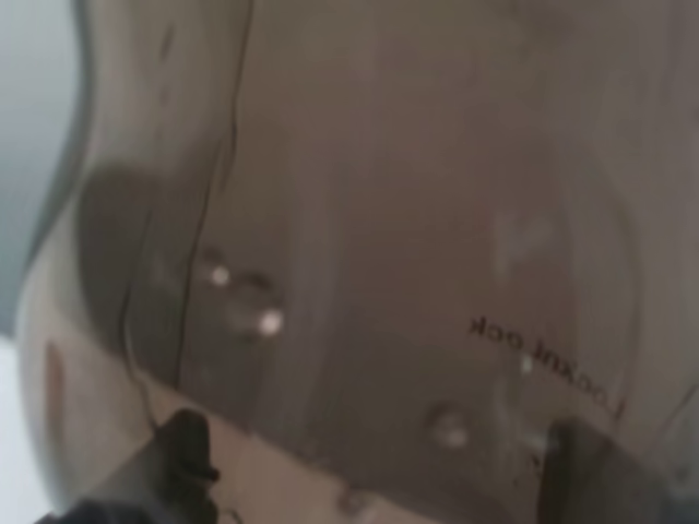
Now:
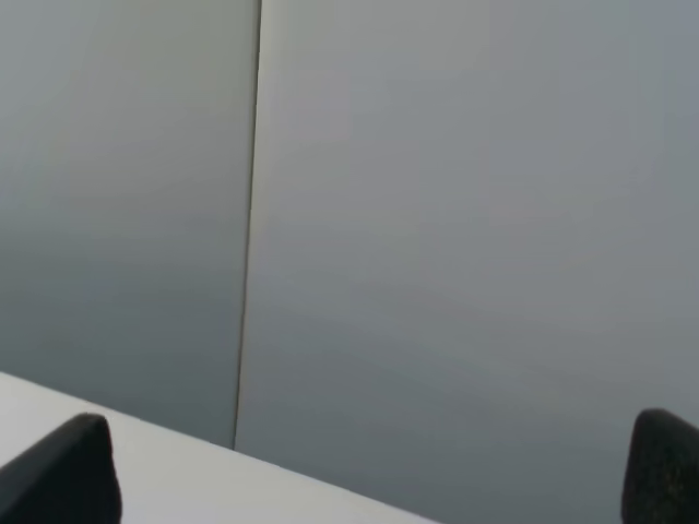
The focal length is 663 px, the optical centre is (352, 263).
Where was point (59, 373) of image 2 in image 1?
out of view
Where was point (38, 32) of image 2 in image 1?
out of view
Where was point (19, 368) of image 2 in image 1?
out of view
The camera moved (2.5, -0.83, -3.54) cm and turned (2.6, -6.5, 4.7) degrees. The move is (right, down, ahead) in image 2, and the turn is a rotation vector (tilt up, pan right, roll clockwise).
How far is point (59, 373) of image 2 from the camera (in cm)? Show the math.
In image 1: out of view, so can't triangulate
Depth by eye ~ 69.0 cm
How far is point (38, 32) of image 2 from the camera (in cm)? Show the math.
In image 1: out of view, so can't triangulate
Depth by eye ~ 53.9 cm
